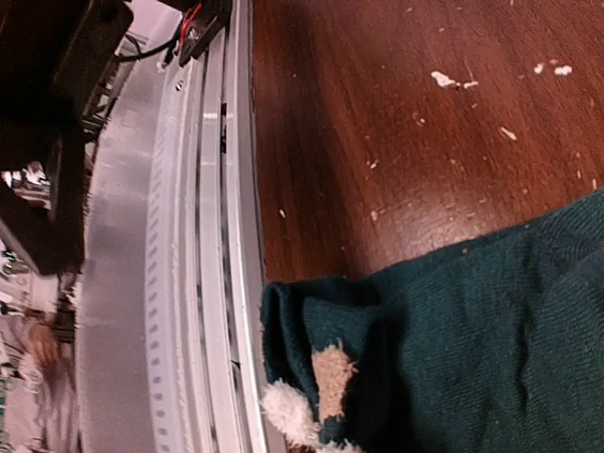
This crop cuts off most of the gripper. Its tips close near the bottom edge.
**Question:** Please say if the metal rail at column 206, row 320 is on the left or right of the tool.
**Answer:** left

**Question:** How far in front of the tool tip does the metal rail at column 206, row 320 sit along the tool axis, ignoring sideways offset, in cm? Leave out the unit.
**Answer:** 8.2

